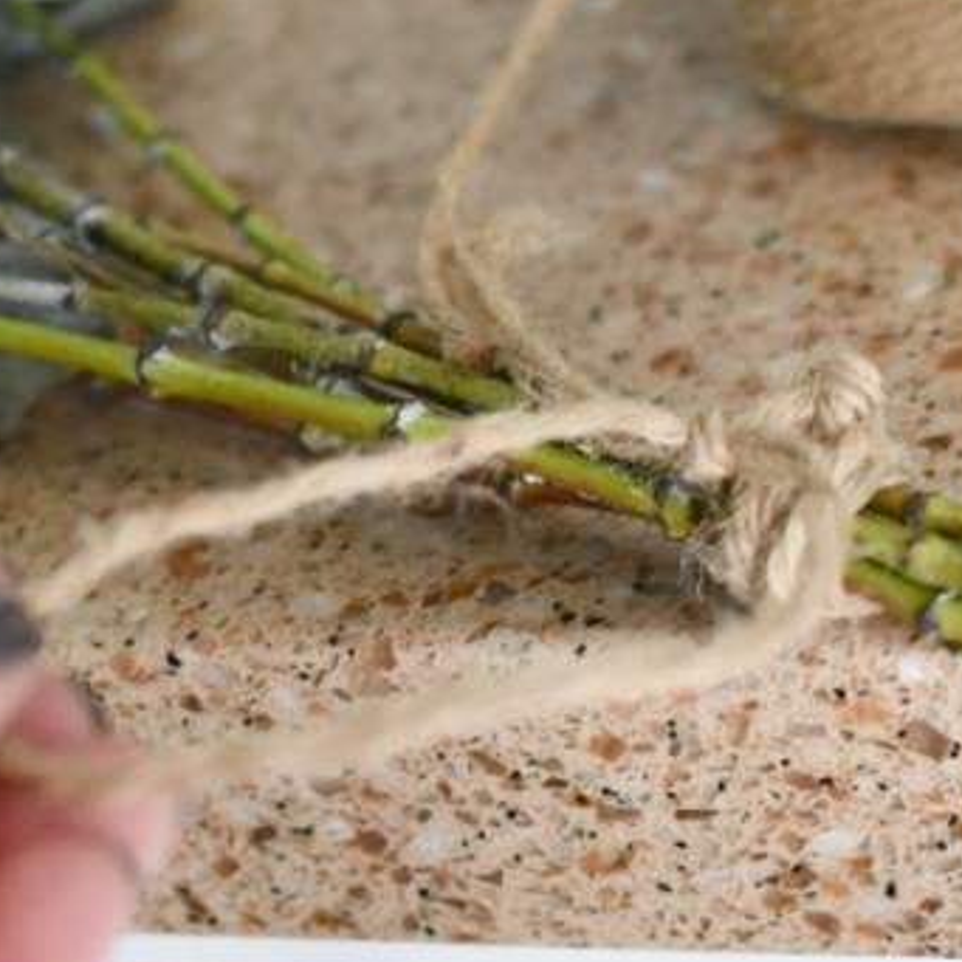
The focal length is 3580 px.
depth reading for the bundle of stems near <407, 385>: 18 in
